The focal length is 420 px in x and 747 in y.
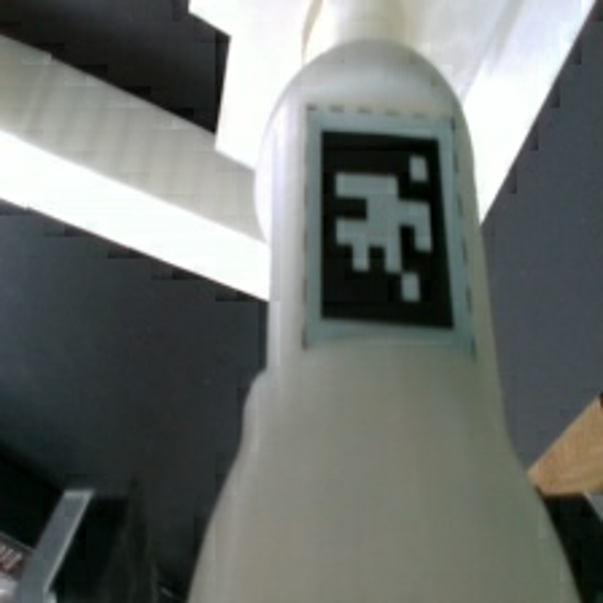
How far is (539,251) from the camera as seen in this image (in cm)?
21.8

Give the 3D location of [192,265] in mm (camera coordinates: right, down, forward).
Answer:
(-49, -8, 182)

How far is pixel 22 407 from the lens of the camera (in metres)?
0.297

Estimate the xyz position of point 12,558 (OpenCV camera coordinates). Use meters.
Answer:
(-0.228, 0.115, 0.330)

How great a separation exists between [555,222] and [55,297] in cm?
26.8

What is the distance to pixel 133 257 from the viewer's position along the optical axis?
22.7 cm

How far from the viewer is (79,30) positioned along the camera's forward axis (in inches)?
6.65

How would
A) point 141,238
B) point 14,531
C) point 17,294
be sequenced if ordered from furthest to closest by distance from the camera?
point 14,531 > point 17,294 > point 141,238

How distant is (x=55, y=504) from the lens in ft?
1.149

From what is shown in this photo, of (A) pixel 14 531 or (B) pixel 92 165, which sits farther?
(A) pixel 14 531

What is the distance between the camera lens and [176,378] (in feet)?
0.910

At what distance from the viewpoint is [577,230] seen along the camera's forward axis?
0.210 m

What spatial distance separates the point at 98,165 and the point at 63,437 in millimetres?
201

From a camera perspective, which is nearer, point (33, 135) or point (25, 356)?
point (33, 135)

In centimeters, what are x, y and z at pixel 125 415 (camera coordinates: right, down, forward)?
(-12.7, 4.7, 29.9)

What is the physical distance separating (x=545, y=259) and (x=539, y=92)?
0.097 metres

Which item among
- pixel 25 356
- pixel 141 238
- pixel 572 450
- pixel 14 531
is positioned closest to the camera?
pixel 141 238

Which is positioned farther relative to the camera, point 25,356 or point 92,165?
point 25,356

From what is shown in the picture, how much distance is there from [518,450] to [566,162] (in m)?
0.155

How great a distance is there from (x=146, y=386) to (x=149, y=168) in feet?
0.443

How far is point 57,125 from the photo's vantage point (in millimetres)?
163

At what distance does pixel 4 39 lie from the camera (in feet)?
0.556

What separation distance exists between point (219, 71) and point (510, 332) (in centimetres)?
18.2
